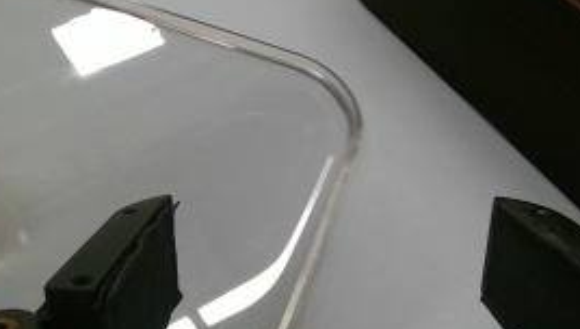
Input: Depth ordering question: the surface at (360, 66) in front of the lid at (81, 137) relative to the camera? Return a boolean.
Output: False
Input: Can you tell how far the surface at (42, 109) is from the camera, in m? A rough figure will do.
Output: 0.20
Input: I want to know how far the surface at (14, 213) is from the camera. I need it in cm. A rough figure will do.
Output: 17
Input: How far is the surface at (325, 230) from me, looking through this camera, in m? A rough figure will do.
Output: 0.18
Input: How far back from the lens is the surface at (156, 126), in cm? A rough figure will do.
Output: 20
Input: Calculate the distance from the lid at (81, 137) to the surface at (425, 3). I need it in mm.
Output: 160
